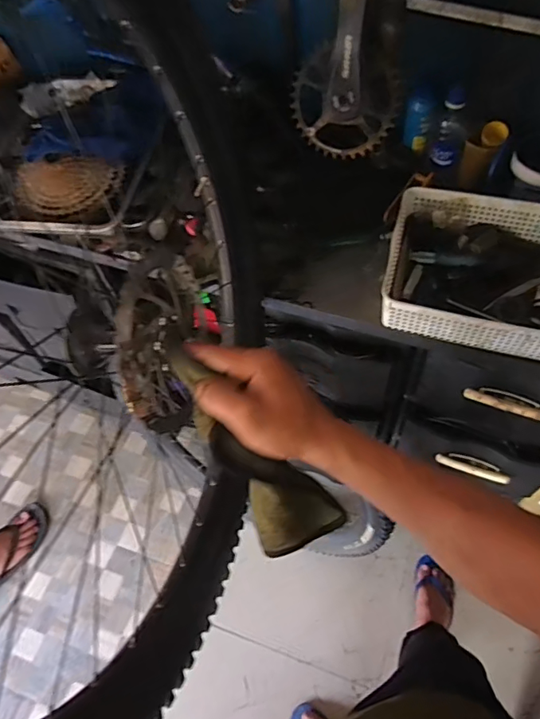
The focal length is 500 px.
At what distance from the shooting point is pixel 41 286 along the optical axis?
119.7 cm

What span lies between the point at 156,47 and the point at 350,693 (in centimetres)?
139.1

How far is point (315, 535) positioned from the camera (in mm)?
463

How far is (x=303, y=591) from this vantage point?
136.4 cm

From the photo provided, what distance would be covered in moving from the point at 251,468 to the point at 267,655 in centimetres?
112.5

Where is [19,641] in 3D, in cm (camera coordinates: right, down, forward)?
(-66.3, 75.5, 140.0)

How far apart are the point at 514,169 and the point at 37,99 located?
0.88 meters

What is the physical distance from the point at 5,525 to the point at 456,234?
4.844 feet

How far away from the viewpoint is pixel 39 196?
86.1 centimetres

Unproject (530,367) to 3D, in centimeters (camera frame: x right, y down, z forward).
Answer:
(39.9, 1.3, 74.0)

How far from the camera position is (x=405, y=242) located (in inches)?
32.35

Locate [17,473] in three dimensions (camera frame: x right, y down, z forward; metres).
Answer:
(-0.782, 0.358, 1.648)

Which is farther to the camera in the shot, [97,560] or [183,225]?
[97,560]

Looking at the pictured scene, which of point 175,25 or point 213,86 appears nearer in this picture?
point 175,25

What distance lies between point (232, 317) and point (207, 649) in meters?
0.99

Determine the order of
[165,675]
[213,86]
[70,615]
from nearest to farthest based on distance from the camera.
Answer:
[165,675] → [213,86] → [70,615]

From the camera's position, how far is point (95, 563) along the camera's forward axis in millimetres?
1467

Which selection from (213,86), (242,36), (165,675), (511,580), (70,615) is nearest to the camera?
(511,580)

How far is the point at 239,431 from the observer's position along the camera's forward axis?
395 millimetres

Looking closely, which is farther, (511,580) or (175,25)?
(175,25)

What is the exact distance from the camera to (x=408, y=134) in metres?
0.87

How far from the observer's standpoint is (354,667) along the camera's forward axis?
127.0cm

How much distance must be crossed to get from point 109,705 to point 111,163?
764mm
